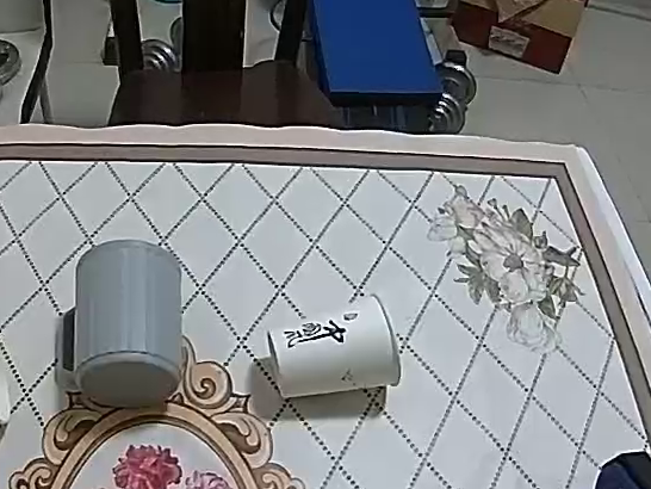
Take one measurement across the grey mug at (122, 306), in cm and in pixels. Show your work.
Real size ≈ 12.3 cm
Edges: (122, 239), (122, 408)
Apparent size = 408 - 239 = 169 px
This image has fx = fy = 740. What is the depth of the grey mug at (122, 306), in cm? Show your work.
Depth = focal length * real size / apparent size = 740 * 12.3 / 169 = 53.9 cm
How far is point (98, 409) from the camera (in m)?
0.536
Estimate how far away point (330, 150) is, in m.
0.745
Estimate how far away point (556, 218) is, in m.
0.716
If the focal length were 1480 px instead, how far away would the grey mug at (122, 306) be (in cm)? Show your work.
Depth = focal length * real size / apparent size = 1480 * 12.3 / 169 = 107.7 cm
